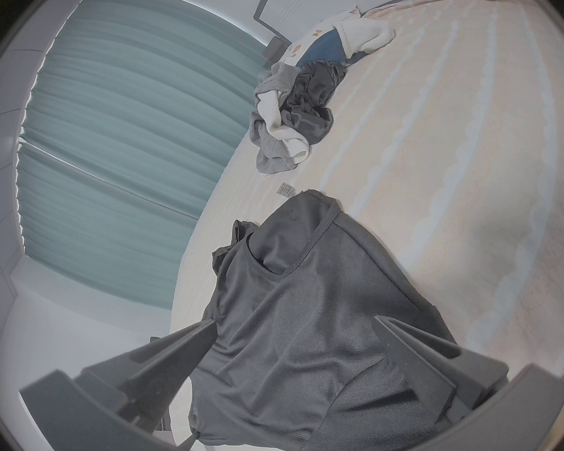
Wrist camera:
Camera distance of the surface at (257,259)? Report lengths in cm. 26.4 centimeters or so.
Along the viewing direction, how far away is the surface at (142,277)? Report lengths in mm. It's about 1773 millimeters away.
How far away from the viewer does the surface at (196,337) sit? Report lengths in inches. The surface at (196,337) sits about 2.7 inches away.
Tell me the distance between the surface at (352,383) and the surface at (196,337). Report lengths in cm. They're about 11.8 centimeters apart.
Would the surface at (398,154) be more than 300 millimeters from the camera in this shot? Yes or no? No
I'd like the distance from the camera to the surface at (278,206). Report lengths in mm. The depth is 311 millimeters.
